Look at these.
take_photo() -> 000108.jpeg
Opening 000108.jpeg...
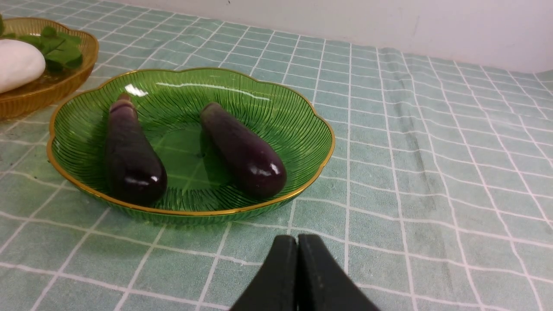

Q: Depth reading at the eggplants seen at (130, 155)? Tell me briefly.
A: I'd estimate 31.0 cm.
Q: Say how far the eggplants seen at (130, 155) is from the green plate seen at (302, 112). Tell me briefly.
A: Approximately 18.8 cm.
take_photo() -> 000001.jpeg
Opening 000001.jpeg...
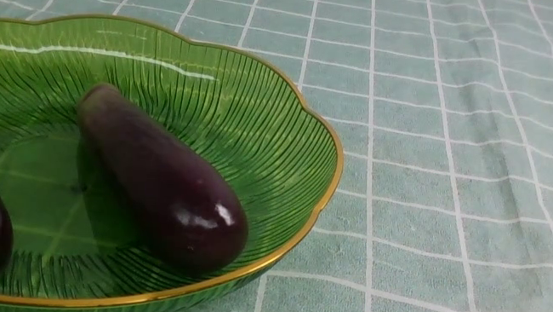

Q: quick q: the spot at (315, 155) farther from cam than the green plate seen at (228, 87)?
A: No
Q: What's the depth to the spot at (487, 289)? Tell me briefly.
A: Roughly 36.9 cm.
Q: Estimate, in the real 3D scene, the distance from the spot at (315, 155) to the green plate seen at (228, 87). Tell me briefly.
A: Somewhere around 8.6 cm.
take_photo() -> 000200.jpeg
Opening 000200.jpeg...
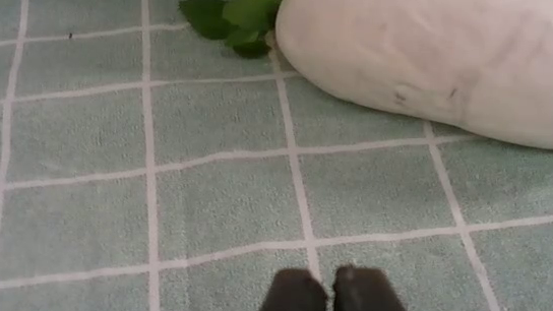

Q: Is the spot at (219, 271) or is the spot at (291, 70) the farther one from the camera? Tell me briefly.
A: The spot at (291, 70) sits farther back.
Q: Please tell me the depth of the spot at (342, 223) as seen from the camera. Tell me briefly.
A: The camera is 28.8 cm from the spot at (342, 223).
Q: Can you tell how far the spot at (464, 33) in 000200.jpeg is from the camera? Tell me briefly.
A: About 28.8 cm.
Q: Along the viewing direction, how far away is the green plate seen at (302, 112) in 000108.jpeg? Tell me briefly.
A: I'd say 42.5 cm.
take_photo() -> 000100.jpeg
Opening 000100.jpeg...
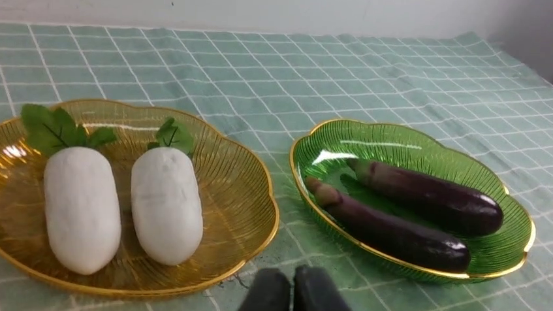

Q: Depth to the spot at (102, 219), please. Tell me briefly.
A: That's 43.9 cm.
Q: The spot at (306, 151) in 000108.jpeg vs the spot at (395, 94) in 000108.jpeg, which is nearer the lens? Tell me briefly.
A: The spot at (306, 151) in 000108.jpeg, I think.
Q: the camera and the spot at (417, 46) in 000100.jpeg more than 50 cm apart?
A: Yes
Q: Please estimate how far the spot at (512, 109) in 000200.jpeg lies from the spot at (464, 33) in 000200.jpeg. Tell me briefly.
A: Roughly 2.9 cm in a straight line.
